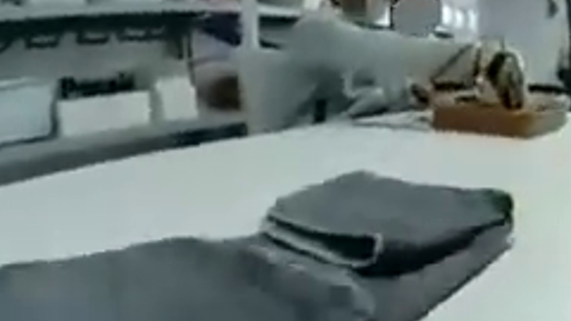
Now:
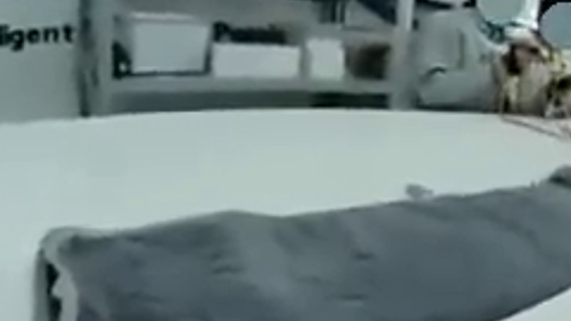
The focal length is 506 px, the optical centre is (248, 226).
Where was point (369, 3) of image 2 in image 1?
[215, 32]
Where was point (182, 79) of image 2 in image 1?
[30, 146]
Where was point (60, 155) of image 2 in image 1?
out of view
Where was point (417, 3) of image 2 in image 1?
[262, 23]
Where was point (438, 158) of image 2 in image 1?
[255, 187]
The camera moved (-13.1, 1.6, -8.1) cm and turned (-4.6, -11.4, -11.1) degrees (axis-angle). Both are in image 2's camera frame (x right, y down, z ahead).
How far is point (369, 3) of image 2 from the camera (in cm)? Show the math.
In image 1: (215, 32)
Lens distortion: too large to triangulate
Estimated depth: about 294.5 cm
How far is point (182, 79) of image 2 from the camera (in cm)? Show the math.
In image 1: (30, 146)
Lens distortion: too large to triangulate
Estimated depth: about 210.6 cm
